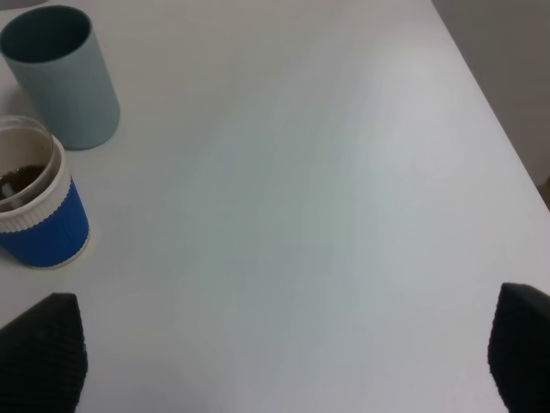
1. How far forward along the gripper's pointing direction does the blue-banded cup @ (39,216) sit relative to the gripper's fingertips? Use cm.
20.4 centimetres forward.
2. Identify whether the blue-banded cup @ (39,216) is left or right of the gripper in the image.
Left for the blue-banded cup @ (39,216).
